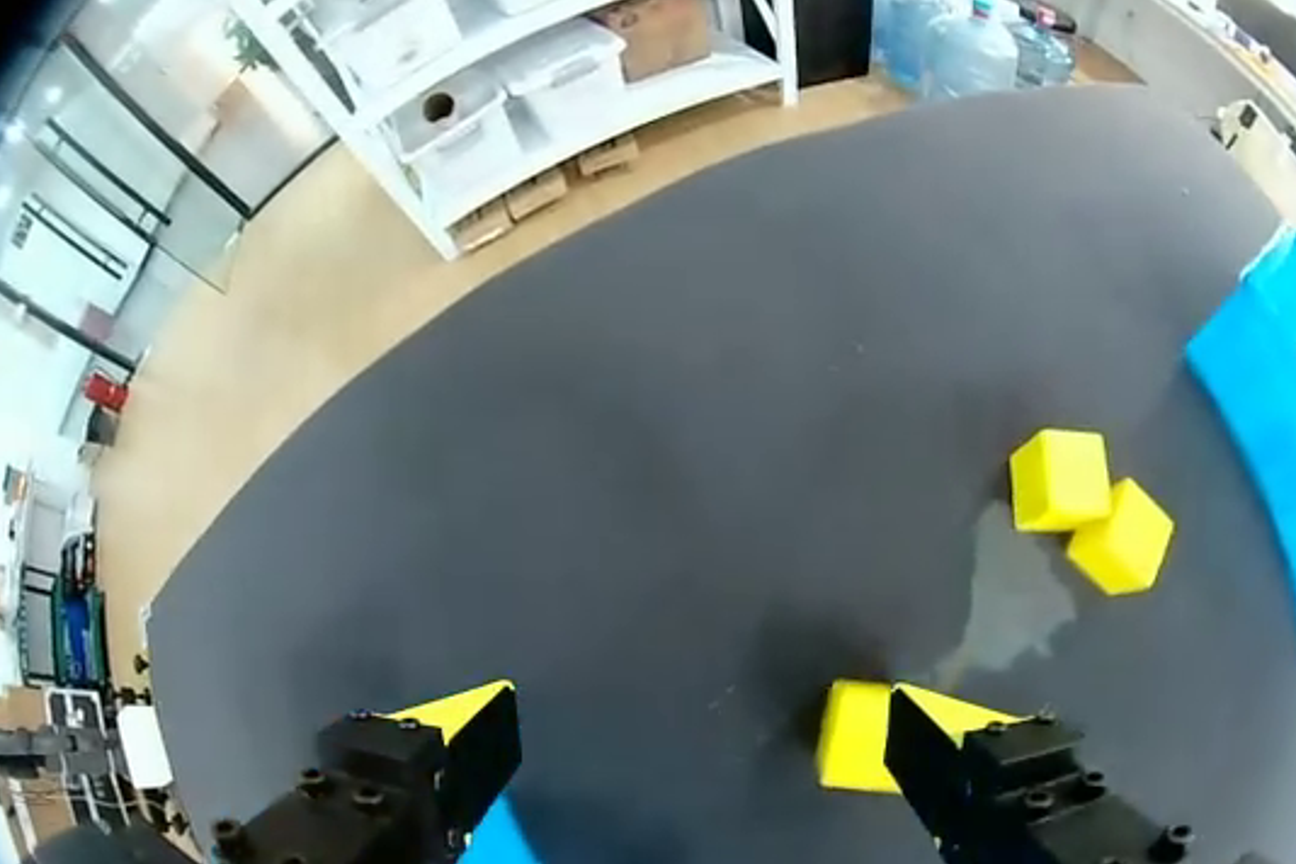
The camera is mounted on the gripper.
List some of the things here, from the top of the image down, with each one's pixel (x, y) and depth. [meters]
white metal shelf: [731, 66], 1.094 m
white storage bin: [457, 134], 0.873 m
brown cardboard box: [620, 151], 1.189 m
brown cardboard box: [547, 188], 1.184 m
brown cardboard box: [484, 226], 1.182 m

